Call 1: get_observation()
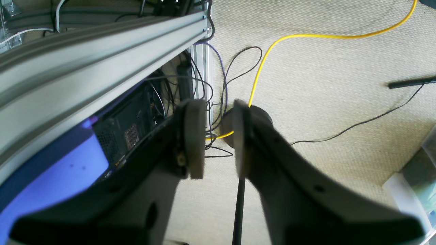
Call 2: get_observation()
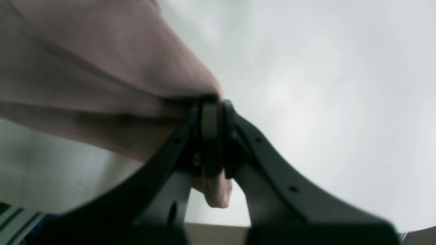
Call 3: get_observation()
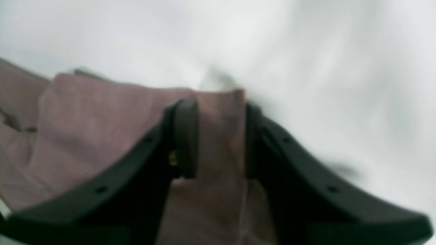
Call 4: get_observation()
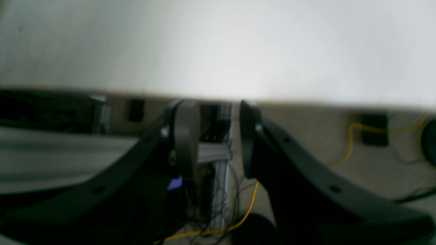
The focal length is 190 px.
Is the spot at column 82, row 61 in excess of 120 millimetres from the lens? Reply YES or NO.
YES

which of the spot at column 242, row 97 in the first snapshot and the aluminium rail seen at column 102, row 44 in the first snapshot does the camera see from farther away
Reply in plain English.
The spot at column 242, row 97 in the first snapshot is the more distant one.

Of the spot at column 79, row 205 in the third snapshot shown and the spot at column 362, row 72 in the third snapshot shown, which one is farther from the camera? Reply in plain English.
The spot at column 362, row 72 in the third snapshot shown, it's more distant.

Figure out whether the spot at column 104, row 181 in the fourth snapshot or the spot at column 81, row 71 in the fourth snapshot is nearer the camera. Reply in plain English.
The spot at column 104, row 181 in the fourth snapshot is nearer.

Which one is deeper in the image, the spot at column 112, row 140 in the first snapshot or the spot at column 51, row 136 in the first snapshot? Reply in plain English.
The farther one is the spot at column 112, row 140 in the first snapshot.

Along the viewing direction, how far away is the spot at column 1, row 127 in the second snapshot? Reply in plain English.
It's about 148 millimetres away.

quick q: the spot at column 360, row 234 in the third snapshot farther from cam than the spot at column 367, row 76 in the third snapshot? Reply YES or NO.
NO

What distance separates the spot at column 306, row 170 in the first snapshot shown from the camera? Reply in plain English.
65 millimetres.

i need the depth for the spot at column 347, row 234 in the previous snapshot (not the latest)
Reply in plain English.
Roughly 41 millimetres.

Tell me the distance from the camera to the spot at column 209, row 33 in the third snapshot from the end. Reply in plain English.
164 millimetres or so.

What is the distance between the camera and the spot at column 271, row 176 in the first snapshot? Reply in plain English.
It's about 74 millimetres away.

